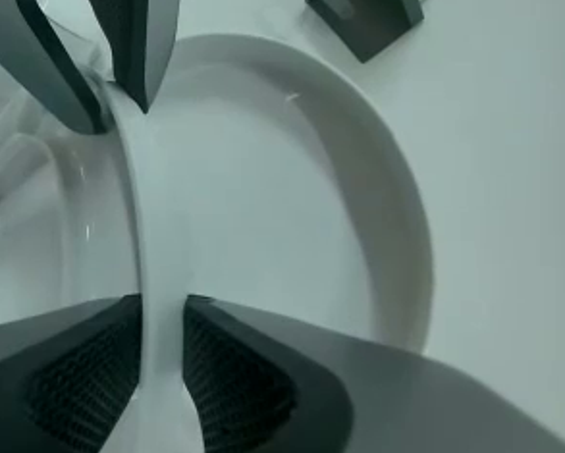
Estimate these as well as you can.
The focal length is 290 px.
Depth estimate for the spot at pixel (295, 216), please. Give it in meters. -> ~0.183 meters
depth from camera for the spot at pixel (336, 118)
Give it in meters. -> ~0.174 meters
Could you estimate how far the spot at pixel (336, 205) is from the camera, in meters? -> ~0.178 meters
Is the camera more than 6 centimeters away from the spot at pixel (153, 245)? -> yes
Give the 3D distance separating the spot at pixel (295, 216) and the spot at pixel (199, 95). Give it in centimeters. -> ~12.0 centimeters
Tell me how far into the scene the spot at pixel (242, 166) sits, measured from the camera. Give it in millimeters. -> ~191 millimeters
